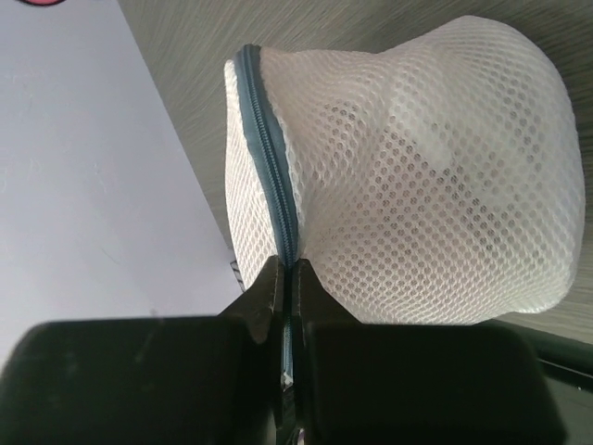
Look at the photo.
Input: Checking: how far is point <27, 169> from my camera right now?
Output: 639 mm
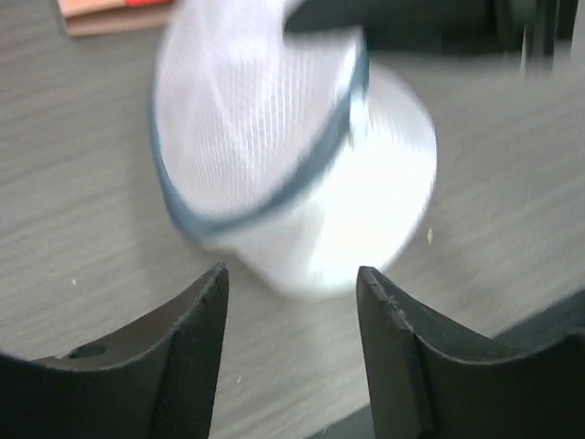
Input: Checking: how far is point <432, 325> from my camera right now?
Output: 89 mm
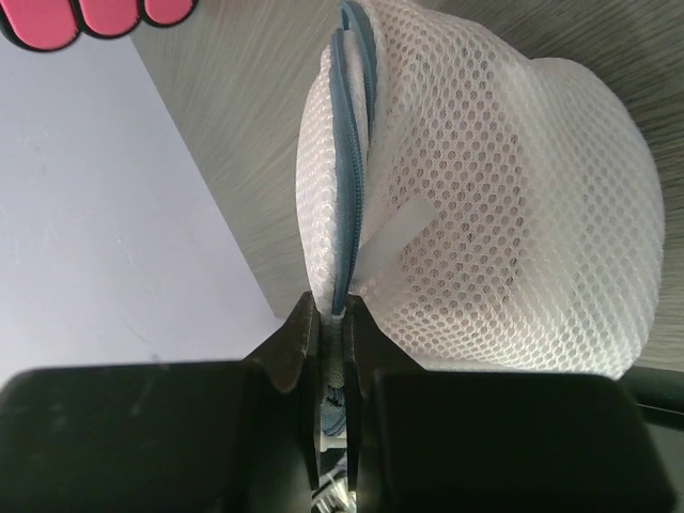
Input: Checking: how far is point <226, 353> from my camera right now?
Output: 758 mm
